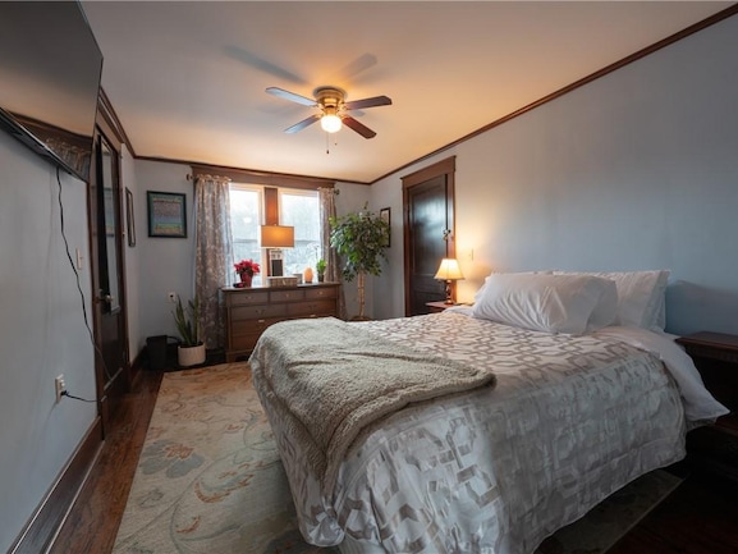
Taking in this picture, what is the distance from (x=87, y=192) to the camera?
7.35ft

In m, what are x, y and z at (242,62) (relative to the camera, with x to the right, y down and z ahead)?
(-0.81, -1.39, 2.18)

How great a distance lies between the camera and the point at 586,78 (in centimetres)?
237

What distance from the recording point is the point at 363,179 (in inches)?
206

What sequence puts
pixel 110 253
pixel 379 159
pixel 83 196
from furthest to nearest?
pixel 379 159 → pixel 110 253 → pixel 83 196

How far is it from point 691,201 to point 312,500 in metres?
2.53

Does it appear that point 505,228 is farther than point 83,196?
Yes

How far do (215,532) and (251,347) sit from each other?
2.72m

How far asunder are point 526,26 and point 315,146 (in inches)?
93.7

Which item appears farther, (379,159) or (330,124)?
(379,159)

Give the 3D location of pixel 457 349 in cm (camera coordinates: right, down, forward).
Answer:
(43, 35, 161)

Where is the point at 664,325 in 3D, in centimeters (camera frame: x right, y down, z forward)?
(183, 30, 201)

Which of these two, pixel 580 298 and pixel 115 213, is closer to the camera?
pixel 580 298

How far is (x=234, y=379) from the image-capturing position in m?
3.41

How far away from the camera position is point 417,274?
14.6 feet

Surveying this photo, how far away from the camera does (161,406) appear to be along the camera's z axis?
277 centimetres

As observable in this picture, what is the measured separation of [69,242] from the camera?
193 cm

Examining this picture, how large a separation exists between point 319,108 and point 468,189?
5.71ft

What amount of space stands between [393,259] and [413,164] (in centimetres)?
137

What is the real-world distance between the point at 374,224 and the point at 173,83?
282 cm

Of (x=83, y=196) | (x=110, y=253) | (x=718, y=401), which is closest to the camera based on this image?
(x=718, y=401)

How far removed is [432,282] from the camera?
415cm

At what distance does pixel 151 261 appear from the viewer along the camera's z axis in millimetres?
4130
